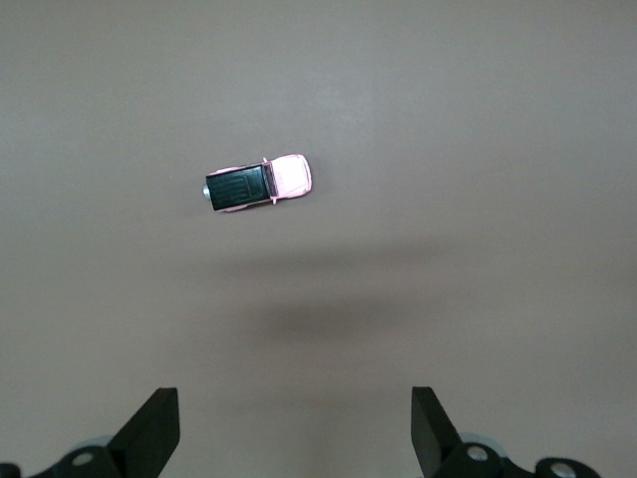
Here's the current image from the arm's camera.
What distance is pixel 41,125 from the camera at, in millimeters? 507 mm from the camera.
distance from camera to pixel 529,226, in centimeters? Estimated at 51.6 cm.
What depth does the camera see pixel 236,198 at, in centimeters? I'd say 47.6 cm.
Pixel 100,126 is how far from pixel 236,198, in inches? approx 8.1 in
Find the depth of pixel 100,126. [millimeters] Estimated at 506 mm.
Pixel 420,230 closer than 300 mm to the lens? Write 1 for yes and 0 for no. 0
